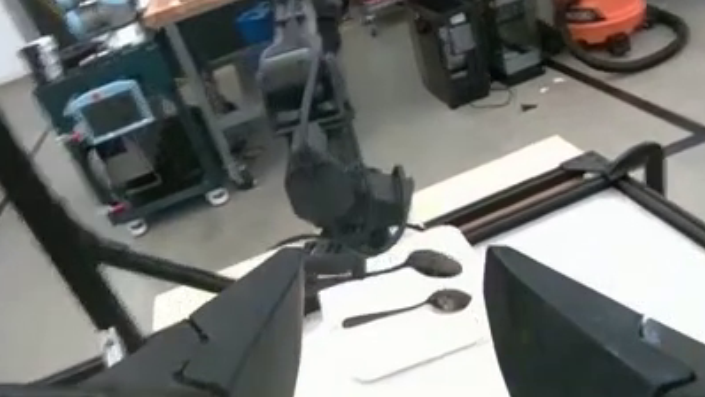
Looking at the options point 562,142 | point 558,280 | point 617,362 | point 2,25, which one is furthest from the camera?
point 2,25

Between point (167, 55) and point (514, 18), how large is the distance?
5.762 feet

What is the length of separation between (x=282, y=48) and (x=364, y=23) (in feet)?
13.69

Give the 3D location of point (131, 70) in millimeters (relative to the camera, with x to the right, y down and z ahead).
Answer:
(-1001, -582, 2540)

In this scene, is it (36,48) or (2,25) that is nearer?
(36,48)

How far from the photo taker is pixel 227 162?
115.64 inches

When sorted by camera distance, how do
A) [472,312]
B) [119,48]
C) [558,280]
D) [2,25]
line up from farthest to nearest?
1. [2,25]
2. [119,48]
3. [472,312]
4. [558,280]

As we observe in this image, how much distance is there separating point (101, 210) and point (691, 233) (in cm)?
293.4

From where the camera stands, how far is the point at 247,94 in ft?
10.68

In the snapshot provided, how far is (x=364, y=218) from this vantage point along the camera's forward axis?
1.913 ft

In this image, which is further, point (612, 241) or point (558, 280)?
point (612, 241)

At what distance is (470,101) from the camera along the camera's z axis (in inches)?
123.53

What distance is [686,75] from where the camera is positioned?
271.1 centimetres

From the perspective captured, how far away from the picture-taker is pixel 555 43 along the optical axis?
3.20 meters

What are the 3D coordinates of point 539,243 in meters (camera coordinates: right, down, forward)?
(0.256, 0.061, 0.799)

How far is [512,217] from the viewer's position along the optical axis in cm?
84.2

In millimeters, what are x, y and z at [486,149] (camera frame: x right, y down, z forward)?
(624, -230, 2696)

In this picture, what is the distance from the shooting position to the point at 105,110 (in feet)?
8.24

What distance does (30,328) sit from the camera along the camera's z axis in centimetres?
247.3

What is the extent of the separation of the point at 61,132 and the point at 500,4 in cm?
221.5

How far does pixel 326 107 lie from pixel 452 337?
326 mm

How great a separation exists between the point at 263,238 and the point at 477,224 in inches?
71.21

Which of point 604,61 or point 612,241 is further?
point 604,61
